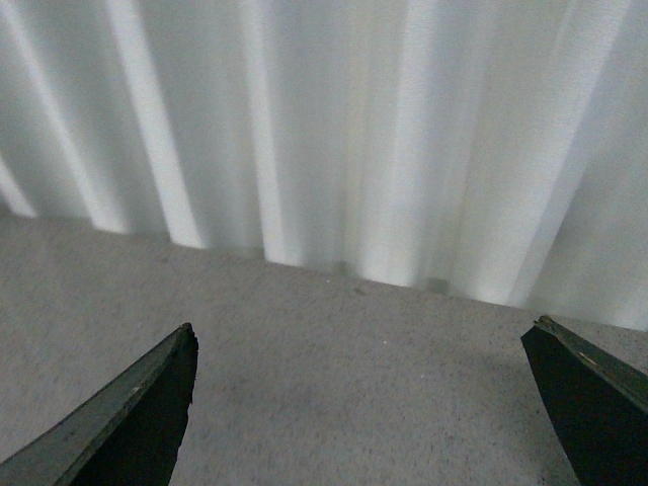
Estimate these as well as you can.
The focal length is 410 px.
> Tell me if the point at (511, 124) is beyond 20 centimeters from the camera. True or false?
True.
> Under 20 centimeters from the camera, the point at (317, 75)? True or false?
False.
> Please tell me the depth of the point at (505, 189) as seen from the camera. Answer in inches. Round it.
17 inches.
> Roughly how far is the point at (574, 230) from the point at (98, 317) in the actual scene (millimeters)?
557 millimeters.
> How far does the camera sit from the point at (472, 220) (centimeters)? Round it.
48 centimeters.
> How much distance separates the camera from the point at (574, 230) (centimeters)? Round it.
46 centimeters.
